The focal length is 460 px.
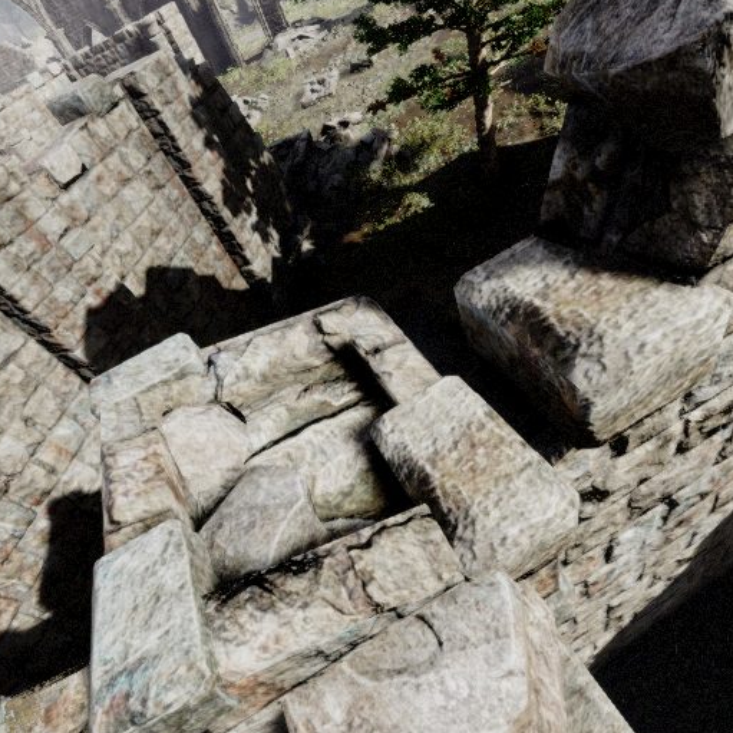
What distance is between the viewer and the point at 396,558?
1416 mm

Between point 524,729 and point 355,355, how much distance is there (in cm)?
145

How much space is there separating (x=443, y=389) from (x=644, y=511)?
1946mm

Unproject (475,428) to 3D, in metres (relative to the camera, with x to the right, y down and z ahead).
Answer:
(0.38, 0.21, 1.68)

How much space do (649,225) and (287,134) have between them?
16802mm

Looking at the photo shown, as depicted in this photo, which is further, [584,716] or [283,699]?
[584,716]

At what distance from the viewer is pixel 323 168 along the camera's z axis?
13026 millimetres

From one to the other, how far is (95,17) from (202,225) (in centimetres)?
2135

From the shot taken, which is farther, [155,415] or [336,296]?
[336,296]

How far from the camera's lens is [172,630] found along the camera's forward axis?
1.16 meters

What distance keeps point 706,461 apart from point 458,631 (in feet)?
7.59

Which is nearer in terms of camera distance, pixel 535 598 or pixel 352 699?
pixel 352 699

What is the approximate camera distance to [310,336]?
2084 mm

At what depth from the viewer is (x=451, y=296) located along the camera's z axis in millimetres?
9640

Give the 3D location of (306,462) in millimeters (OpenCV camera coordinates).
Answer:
(-245, 374, 1832)

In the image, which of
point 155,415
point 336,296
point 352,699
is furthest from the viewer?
point 336,296

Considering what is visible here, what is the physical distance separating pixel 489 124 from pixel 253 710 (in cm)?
1100

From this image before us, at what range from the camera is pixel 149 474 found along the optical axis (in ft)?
5.22

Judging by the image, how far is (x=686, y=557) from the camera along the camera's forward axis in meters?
4.30

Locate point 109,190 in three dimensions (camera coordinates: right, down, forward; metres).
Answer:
(-3.93, -2.70, 6.56)

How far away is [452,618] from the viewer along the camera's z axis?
1431mm

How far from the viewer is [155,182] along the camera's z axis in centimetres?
751

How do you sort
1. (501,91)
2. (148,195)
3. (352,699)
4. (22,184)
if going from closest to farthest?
(352,699) → (22,184) → (148,195) → (501,91)
